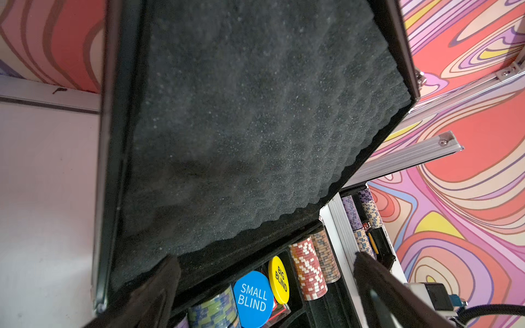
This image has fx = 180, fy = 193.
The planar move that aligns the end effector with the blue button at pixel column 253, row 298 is 0.011 m to the left and 0.129 m down.
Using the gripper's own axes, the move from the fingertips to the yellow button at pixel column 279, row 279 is 0.020 m to the right, 0.138 m down and 0.079 m forward.
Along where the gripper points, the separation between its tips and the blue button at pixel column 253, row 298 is 0.054 m.
